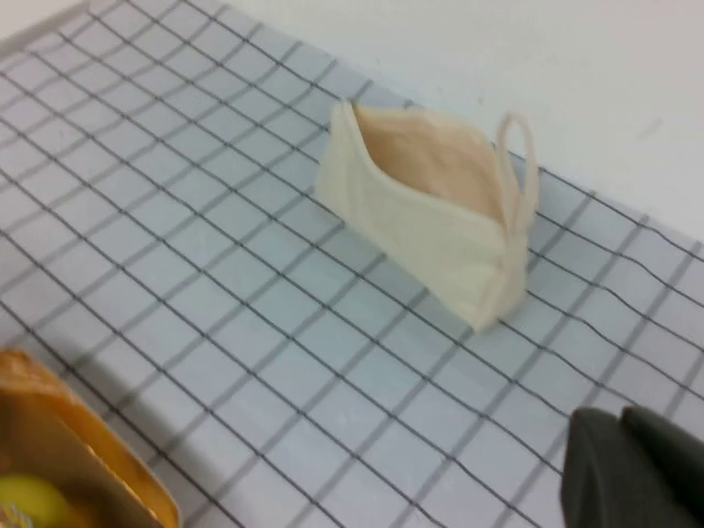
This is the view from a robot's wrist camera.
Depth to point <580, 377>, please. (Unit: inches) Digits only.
20.1

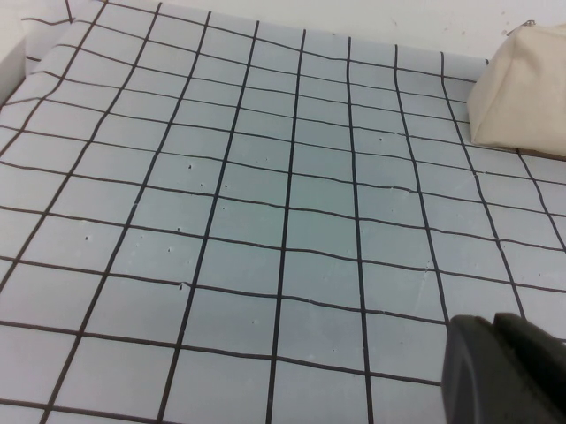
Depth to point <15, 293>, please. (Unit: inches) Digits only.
12.4

